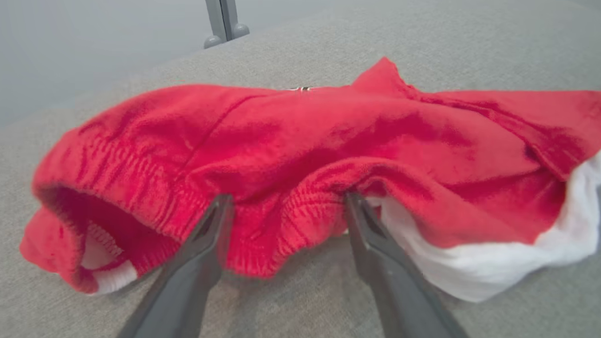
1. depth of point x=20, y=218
The camera is 164 millimeters from point x=20, y=218.
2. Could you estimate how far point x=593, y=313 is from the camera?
About 136 millimeters.
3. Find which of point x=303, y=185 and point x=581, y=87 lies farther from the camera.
Point x=581, y=87 is further.
